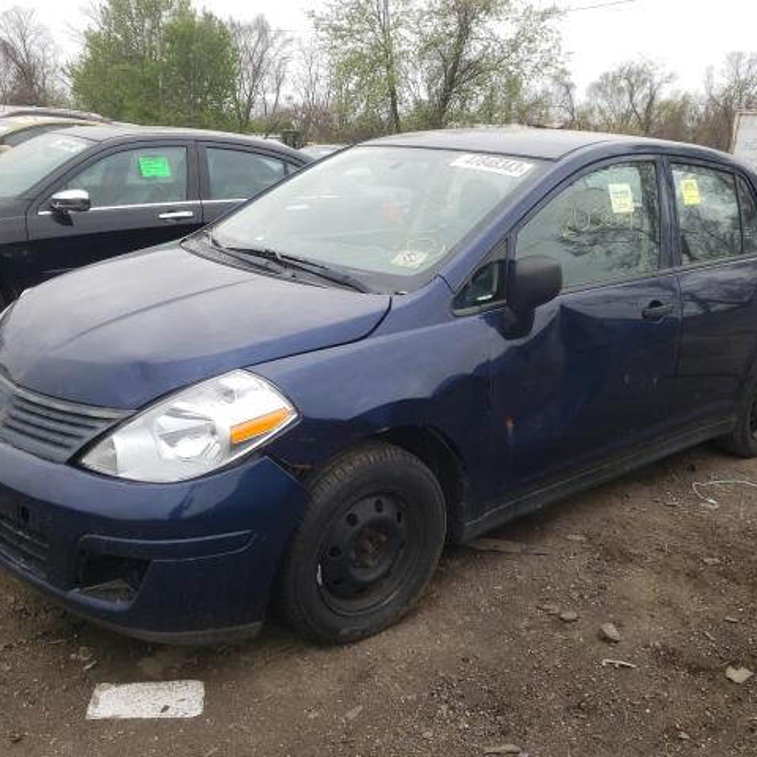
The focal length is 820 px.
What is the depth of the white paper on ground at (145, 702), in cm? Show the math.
Edges: (89, 701), (204, 699)
Real span: about 34.2 cm
Span in the image = sqrt((204 - 89)^2 + (701 - 699)^2) = 115 px
Distance from the camera = focal length * real span / span in the image = 820 * 34.2 / 115 = 243.9 cm
